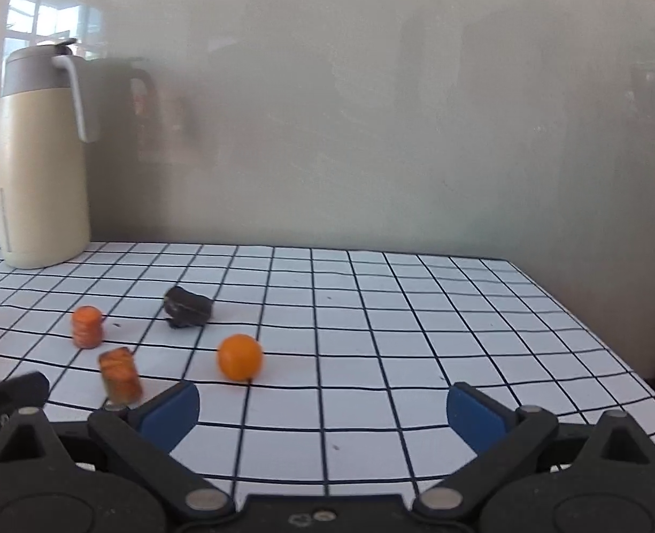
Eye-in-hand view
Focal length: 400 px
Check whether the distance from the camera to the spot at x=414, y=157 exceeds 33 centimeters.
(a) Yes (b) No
a
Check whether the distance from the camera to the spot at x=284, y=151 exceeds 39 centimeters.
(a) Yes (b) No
a
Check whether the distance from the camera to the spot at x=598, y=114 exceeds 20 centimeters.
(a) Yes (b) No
a
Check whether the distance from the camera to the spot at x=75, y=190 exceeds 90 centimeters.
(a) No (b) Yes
a
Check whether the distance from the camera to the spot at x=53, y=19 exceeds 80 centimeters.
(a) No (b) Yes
a
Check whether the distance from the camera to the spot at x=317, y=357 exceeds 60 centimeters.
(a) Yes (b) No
b
